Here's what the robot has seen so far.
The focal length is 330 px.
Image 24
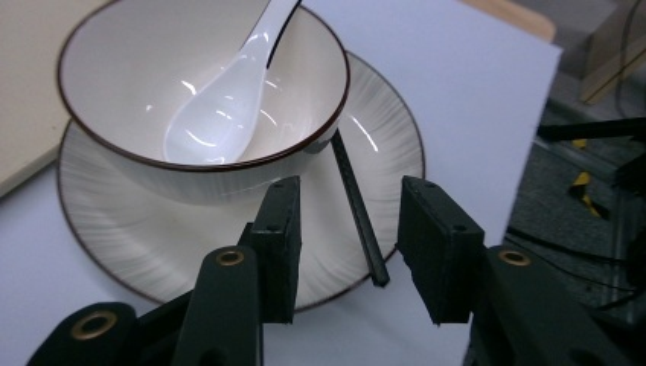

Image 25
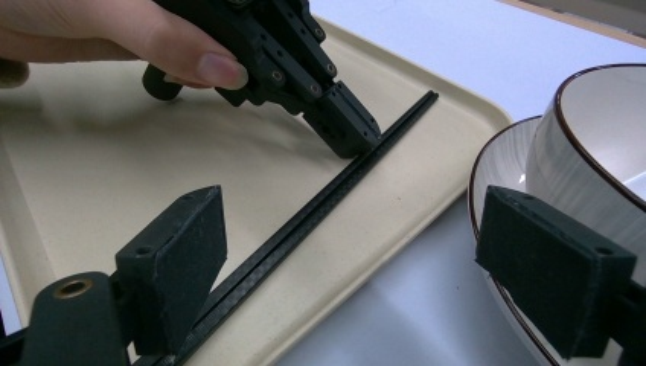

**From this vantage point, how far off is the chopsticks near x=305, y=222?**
0.162 meters

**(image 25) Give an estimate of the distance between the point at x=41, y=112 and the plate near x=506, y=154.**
0.290 meters

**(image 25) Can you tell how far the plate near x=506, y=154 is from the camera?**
0.166 meters

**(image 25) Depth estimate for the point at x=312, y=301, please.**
0.136 meters

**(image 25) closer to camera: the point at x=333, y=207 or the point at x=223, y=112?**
The point at x=333, y=207

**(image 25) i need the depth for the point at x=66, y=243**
0.155 meters

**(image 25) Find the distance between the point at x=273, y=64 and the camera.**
0.162 meters

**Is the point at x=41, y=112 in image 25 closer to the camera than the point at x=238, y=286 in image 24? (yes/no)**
No

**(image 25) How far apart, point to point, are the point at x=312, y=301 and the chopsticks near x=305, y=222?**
0.039 meters

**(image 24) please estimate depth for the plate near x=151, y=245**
0.145 meters

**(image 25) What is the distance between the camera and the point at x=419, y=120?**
0.222 meters

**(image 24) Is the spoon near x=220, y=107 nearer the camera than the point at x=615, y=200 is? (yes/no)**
Yes

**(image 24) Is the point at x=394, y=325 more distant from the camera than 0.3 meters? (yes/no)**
No

